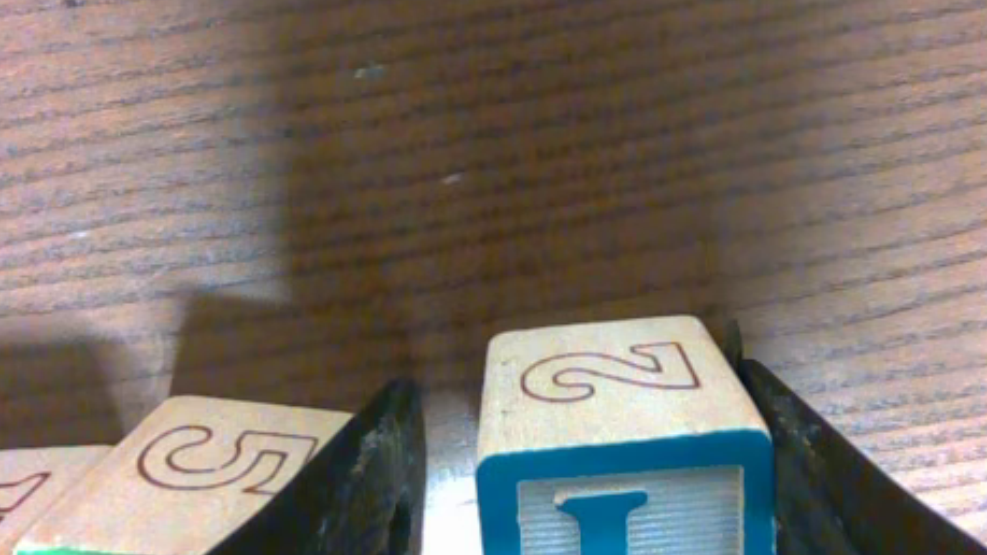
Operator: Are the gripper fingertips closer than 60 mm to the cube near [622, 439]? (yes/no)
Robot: Yes
